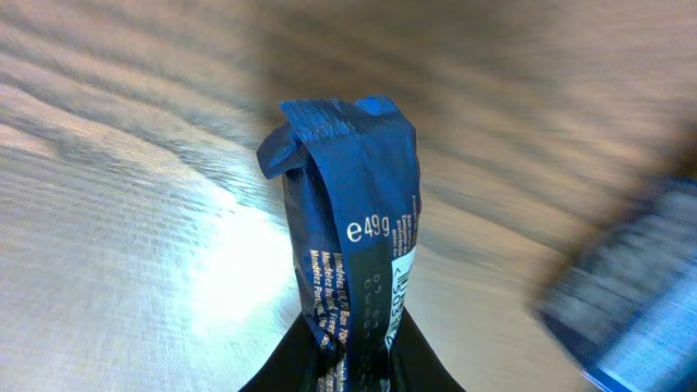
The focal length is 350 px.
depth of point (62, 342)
13.9 centimetres.
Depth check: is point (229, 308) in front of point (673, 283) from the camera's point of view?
No.
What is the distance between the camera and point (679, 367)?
11.1 centimetres.
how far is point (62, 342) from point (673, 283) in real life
22.1 centimetres.
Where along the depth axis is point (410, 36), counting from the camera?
11.6 centimetres.
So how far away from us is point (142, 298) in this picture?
13.6 centimetres.
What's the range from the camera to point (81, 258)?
13.0 centimetres.
